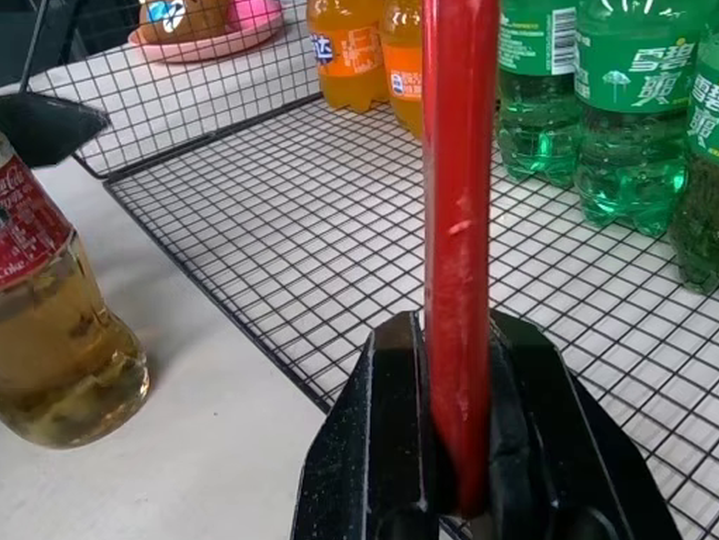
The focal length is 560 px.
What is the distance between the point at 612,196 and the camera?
0.902ft

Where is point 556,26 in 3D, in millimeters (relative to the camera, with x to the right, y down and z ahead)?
(96, -119, 266)

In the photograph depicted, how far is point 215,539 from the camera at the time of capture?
0.600ft

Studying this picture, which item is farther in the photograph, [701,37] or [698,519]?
[701,37]

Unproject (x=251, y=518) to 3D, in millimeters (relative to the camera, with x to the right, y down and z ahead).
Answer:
(-36, 83, 187)

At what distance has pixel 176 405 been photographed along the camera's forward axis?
234 mm

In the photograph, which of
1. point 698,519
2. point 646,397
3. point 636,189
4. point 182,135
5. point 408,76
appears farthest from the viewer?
point 182,135

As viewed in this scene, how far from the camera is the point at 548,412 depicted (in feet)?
0.21

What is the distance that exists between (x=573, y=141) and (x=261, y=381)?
0.691ft

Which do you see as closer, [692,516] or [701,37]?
[692,516]

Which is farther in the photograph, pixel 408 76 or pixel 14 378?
pixel 408 76

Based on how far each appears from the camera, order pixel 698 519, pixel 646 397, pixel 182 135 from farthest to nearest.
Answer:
1. pixel 182 135
2. pixel 646 397
3. pixel 698 519

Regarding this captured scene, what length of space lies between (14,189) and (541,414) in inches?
7.44

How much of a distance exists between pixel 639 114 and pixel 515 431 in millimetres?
223

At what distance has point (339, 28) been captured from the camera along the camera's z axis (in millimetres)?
400

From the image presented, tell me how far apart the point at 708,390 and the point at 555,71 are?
0.17m

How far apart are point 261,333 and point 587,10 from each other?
203 mm

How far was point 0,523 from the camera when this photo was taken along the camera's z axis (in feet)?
0.67

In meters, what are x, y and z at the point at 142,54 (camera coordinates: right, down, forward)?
(-0.246, -0.246, 0.646)

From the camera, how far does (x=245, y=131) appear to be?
45.4cm

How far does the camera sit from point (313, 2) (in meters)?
0.41

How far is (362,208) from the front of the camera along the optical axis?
0.33 metres

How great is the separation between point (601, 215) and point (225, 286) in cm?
19.9
